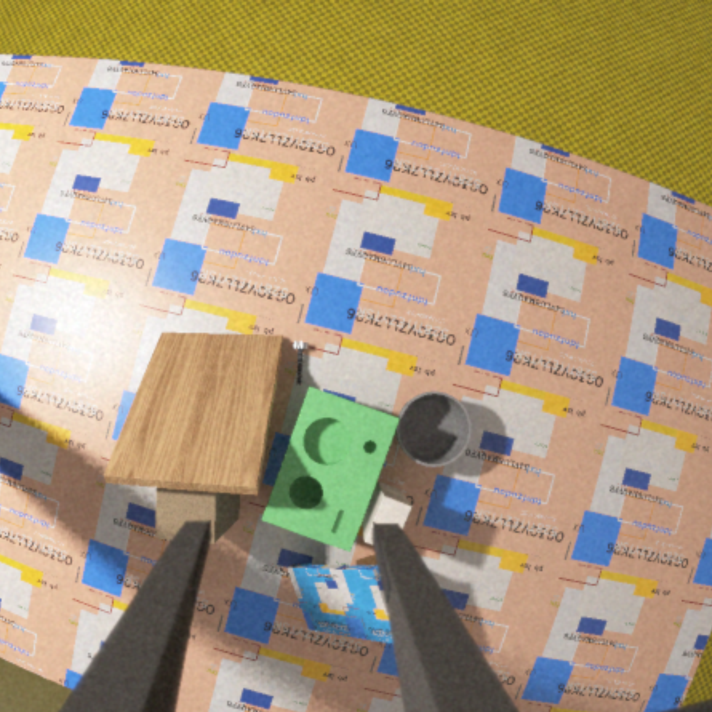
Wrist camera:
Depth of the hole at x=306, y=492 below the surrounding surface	1.5 inches
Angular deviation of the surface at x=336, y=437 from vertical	90 deg
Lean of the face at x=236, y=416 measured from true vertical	44 deg
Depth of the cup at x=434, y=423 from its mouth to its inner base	1.8 inches
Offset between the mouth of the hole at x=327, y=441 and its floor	0.6 inches
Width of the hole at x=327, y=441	1.6 inches
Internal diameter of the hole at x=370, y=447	0.5 inches
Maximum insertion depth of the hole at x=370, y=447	0.5 inches
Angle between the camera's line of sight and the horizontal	85 deg
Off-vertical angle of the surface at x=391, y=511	89 deg
